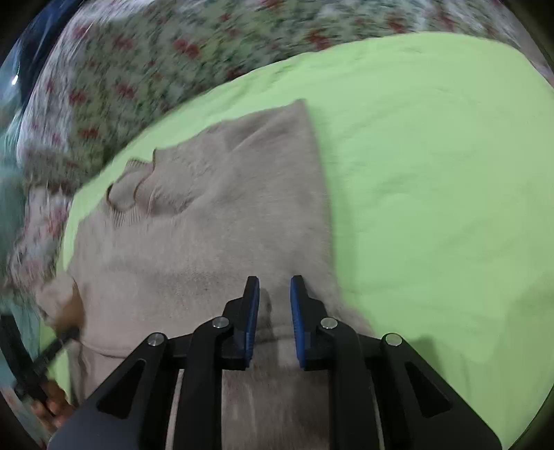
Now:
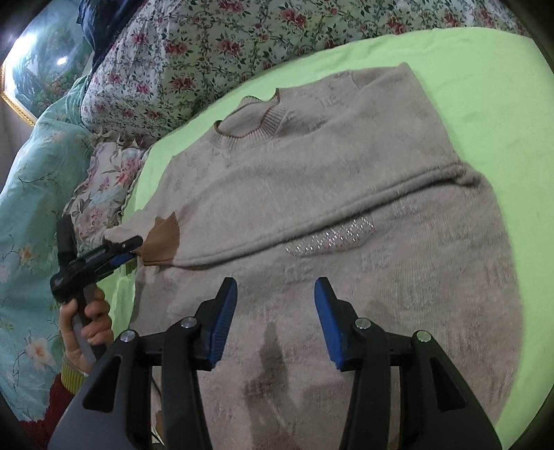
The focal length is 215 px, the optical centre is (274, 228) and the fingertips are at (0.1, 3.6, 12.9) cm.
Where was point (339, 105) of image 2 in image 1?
[209, 173]
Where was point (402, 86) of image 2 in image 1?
[285, 144]
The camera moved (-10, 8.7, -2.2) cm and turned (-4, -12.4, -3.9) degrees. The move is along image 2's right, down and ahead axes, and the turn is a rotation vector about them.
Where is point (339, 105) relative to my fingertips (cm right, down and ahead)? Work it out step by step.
Match in image 1: (209, 173)
Lens distortion: too large to triangulate
Depth ≈ 22.5 cm
Right of the camera ≈ 8.2 cm
Down from the camera ≈ -15.4 cm
From the fingertips = (right, down, depth) - fingertips = (8.2, -15.4, 22.5) - (0.1, 3.6, 12.9) = (8.1, -19.0, 9.6) cm
Between the fingers? no
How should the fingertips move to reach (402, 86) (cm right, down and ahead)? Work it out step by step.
Match in image 1: (285, 144)
Lens distortion: too large to triangulate
Depth ≈ 16.9 cm
Right of the camera ≈ 14.6 cm
Down from the camera ≈ -16.1 cm
From the fingertips = (right, down, depth) - fingertips = (14.6, -16.1, 16.9) - (0.1, 3.6, 12.9) = (14.5, -19.7, 4.0) cm
Between the fingers? no
